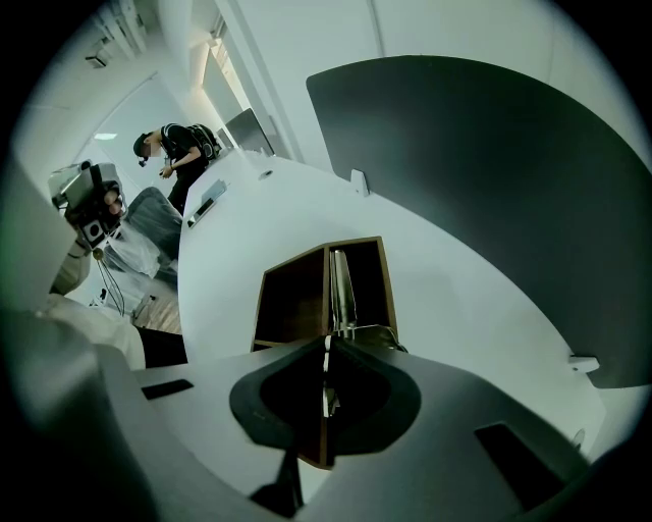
Ranking the spot at pixel 221,301 and the spot at pixel 257,143 by distance from the camera, which comes out farther?
It would be the spot at pixel 257,143.
For this image, is the camera closer to the spot at pixel 435,194 or not, when compared with the spot at pixel 211,273?
Yes
What depth does the camera see the spot at pixel 310,124 at, in centimeters?
Roughly 43.9 cm from the viewpoint.
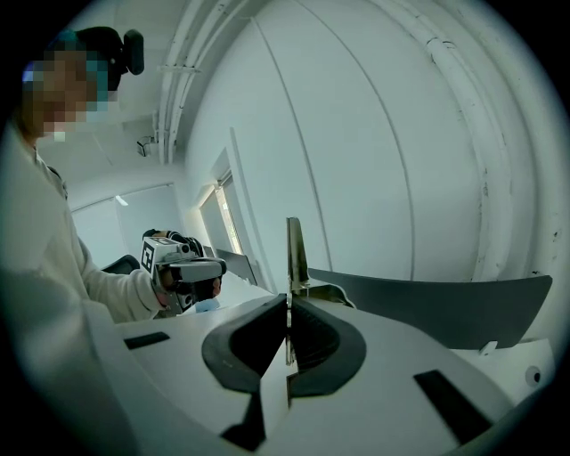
Ranking the spot at pixel 227,236 and the spot at pixel 332,262 by distance from the camera, which comes out farther?
It would be the spot at pixel 227,236.
For this image, is the camera closer to the spot at pixel 408,227 or not, when compared with the spot at pixel 208,238?
Yes
What depth does the camera see the spot at pixel 219,240 at, in centimeters?
Roughly 192.5 cm from the viewpoint.
